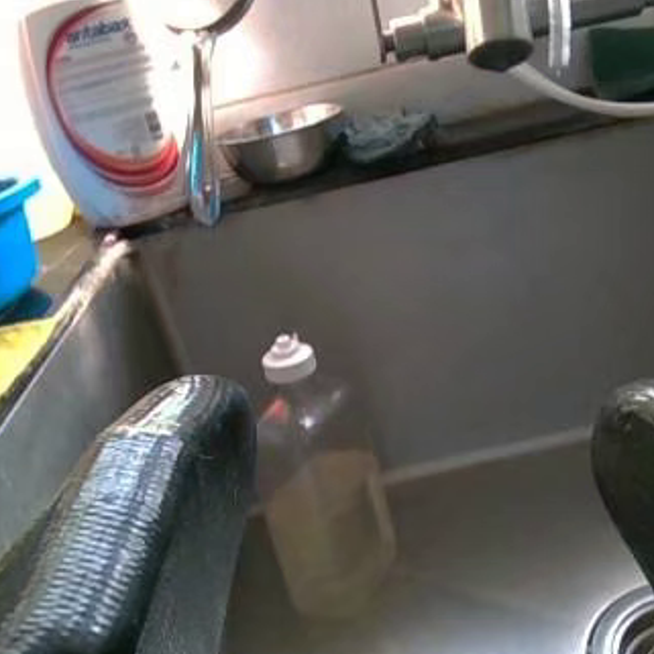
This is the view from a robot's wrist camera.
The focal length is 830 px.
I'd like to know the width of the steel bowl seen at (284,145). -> 7 centimeters
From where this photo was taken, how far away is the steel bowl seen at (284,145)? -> 50 centimeters
